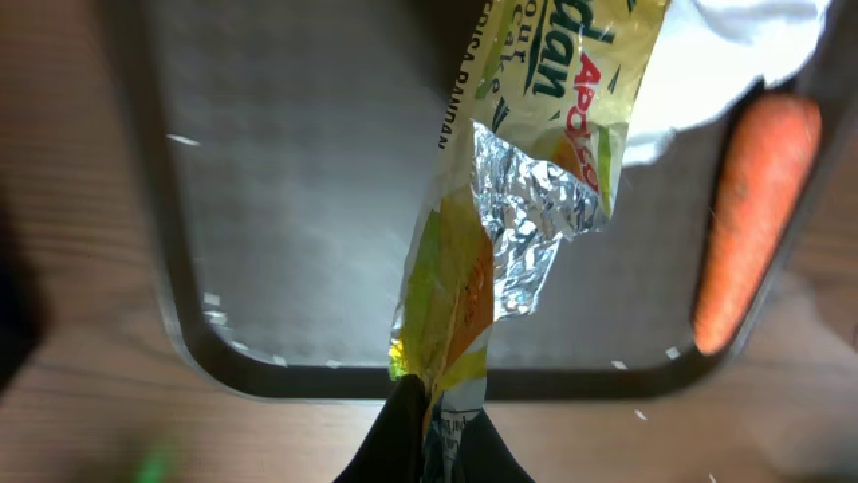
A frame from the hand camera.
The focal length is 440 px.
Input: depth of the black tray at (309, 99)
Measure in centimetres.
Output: 18.0
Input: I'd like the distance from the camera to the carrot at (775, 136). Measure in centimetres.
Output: 17.3
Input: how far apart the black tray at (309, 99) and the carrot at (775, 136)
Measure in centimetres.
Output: 19.0
